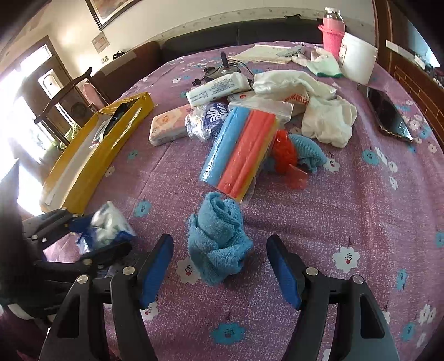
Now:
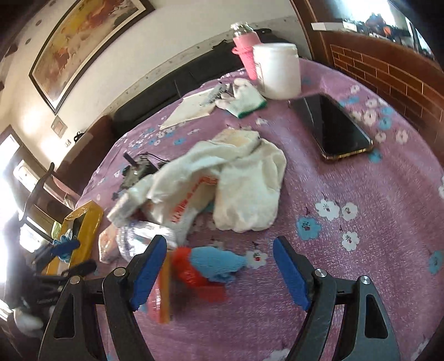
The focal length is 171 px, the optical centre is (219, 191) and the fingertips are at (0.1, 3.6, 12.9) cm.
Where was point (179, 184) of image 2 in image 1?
[289, 85]
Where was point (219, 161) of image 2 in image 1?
[312, 90]
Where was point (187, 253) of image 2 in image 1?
[287, 133]
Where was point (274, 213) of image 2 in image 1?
[348, 139]
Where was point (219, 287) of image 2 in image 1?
[305, 172]
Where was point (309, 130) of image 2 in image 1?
[371, 108]
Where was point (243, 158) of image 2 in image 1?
[323, 99]
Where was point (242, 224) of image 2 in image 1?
[327, 134]
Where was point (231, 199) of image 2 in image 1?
[321, 115]
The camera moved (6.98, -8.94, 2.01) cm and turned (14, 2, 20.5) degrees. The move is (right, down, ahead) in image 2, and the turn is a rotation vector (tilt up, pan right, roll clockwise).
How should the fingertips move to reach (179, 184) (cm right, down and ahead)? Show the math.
Same point in image 1: (289, 85)
Lens distortion: too large to triangulate
Depth ≈ 15.7 cm
Right of the camera = (x - centre x) * depth / focal length = (179 - 219) * 15.7 / 171 = -3.7 cm
Down from the camera = (y - centre y) * depth / focal length = (184 - 191) * 15.7 / 171 = -0.6 cm
From the fingertips = (right, down, depth) - fingertips = (-3.7, -0.6, 15.7) - (0.1, 3.6, 12.9) = (-3.8, -4.2, 2.8) cm
Would the fingertips close on that exact spot? no
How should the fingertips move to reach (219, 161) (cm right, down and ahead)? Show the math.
Same point in image 1: (312, 90)
Lens distortion: too large to triangulate
Depth ≈ 18.8 cm
Right of the camera = (x - centre x) * depth / focal length = (219 - 219) * 18.8 / 171 = 0.0 cm
Down from the camera = (y - centre y) * depth / focal length = (161 - 191) * 18.8 / 171 = -3.3 cm
From the fingertips = (right, down, depth) - fingertips = (0.0, -3.3, 18.8) - (0.1, 3.6, 12.9) = (-0.1, -6.9, 5.9) cm
Would the fingertips close on that exact spot? no
